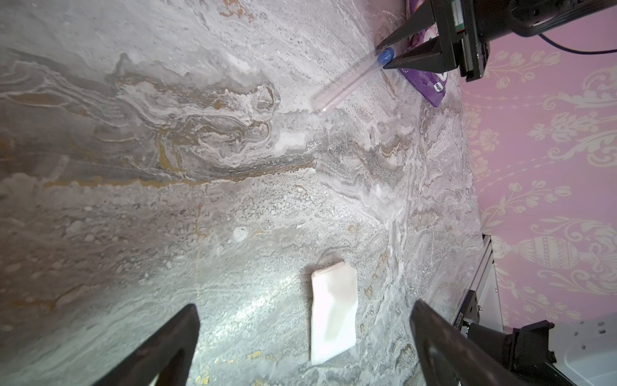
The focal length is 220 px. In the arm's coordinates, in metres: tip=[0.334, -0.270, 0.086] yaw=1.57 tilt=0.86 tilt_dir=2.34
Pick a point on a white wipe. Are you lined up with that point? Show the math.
White wipe: at (335, 280)
Going straight down, the gripper lands at: (239, 274)
Error right in the image: about 0.087 m
Error up in the image: about -0.018 m
Image right, in the arm's axes = (cos(yaw), sin(yaw)) = (cos(1.57), sin(1.57)) = (0.001, 1.000)
Image up, in the arm's axes = (-sin(yaw), cos(yaw)) = (-1.000, 0.001)
Move = error right * image right + error up * image up = 0.087 * (0.001, 1.000) + (-0.018) * (-1.000, 0.001) = (0.018, 0.087) m
Goal = tip + move = (0.334, -0.270) + (0.018, 0.087) = (0.352, -0.183) m
Length of the move = sqrt(0.018^2 + 0.087^2) = 0.089 m
Lined up (within 0.02 m)? 0.089 >= 0.02, so no
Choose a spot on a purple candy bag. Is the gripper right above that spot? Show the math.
Purple candy bag: at (429, 82)
Going straight down, the gripper lands at: (239, 274)
Error right in the image: about 0.297 m
Error up in the image: about 0.229 m
Image right, in the arm's axes = (cos(yaw), sin(yaw)) = (cos(1.57), sin(1.57)) = (0.001, 1.000)
Image up, in the arm's axes = (-sin(yaw), cos(yaw)) = (-1.000, 0.001)
Move = error right * image right + error up * image up = 0.297 * (0.001, 1.000) + 0.229 * (-1.000, 0.001) = (-0.229, 0.297) m
Goal = tip + move = (0.334, -0.270) + (-0.229, 0.297) = (0.105, 0.027) m
Length of the move = sqrt((-0.229)^2 + 0.297^2) = 0.375 m
Lined up (within 0.02 m)? 0.375 >= 0.02, so no
